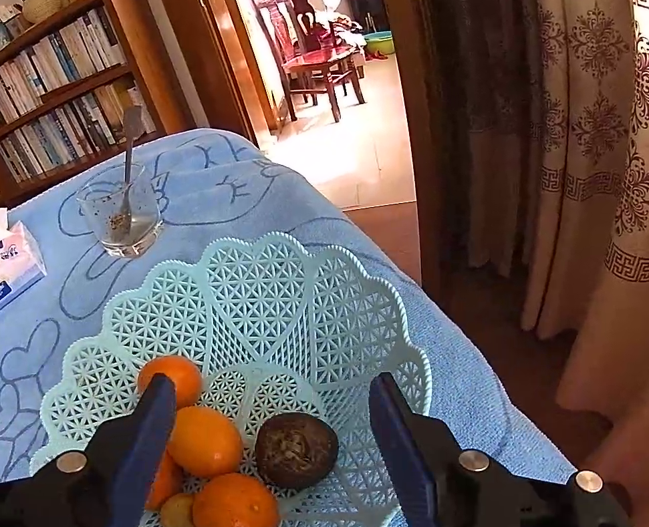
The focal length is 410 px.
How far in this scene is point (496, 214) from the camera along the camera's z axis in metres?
1.044

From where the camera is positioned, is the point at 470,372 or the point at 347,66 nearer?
the point at 470,372

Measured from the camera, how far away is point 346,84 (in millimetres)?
2869

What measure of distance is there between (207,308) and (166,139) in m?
0.367

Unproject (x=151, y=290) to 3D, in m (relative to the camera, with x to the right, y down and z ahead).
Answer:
(-0.111, 0.017, 0.248)

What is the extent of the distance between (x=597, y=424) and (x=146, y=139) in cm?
148.5

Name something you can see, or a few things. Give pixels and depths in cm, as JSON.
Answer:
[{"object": "round dark brown fruit", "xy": [295, 451], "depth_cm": 17.6}, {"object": "basket", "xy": [274, 282], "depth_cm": 24.3}]

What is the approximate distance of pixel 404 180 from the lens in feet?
6.156

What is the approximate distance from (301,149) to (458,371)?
2.281m

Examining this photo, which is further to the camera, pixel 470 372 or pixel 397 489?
pixel 470 372

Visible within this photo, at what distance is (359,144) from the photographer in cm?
225.2

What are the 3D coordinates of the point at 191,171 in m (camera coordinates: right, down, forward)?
(-0.152, -0.108, 0.450)

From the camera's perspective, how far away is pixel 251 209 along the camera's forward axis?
36.8 centimetres

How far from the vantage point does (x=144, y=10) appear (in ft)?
3.375

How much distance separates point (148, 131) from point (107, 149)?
18.8 centimetres

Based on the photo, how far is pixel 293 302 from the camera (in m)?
0.239

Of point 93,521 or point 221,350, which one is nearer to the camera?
point 93,521

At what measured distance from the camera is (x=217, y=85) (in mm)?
1275
